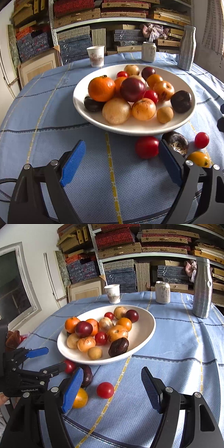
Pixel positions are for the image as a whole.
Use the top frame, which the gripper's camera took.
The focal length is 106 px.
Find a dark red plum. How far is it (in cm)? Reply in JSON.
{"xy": [132, 89], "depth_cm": 14.8}
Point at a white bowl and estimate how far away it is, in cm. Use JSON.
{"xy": [89, 110], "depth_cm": 17.4}
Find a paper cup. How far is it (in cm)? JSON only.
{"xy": [96, 56], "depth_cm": 35.9}
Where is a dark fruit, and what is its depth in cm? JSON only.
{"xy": [176, 143], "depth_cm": 12.6}
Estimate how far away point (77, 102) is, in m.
0.172
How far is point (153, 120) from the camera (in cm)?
16.6
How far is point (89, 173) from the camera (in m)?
0.121
